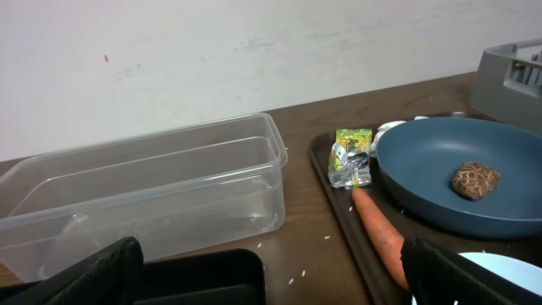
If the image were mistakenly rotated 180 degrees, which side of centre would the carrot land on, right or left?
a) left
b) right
a

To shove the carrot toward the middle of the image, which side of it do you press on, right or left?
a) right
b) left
a

